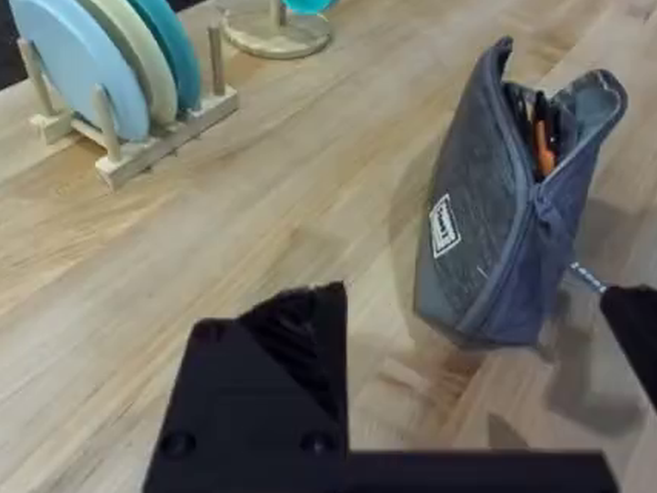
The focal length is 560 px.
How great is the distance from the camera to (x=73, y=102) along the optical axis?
382mm

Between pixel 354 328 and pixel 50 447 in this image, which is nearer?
pixel 50 447

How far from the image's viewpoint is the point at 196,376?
94mm

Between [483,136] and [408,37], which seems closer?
[483,136]

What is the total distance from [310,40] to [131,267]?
0.940 feet

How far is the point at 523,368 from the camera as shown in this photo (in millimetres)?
322

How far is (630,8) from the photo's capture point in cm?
66.2

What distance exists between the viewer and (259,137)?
1.432 feet

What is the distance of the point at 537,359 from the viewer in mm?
328

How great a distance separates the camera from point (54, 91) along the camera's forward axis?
407 mm

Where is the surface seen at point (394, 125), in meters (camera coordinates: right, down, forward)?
(0.055, -0.100, 0.464)

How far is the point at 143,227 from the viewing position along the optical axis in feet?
1.200

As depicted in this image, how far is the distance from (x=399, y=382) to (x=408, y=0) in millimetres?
460

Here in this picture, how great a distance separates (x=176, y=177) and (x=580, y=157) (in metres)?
0.264

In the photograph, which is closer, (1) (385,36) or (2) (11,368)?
(2) (11,368)

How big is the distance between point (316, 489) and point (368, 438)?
225 millimetres

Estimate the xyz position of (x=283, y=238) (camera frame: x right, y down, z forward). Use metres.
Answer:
(-0.029, -0.005, 0.371)

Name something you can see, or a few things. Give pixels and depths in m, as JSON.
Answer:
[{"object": "round stand", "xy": [274, 39], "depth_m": 0.515}, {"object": "bag", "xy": [500, 217], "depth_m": 0.291}]
